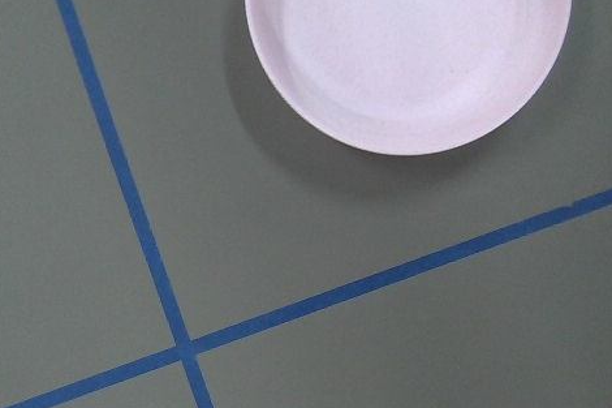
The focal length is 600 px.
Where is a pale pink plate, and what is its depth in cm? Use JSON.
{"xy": [399, 63], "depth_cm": 38.1}
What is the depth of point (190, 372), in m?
0.396
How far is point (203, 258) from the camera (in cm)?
39.4
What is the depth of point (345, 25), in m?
0.379
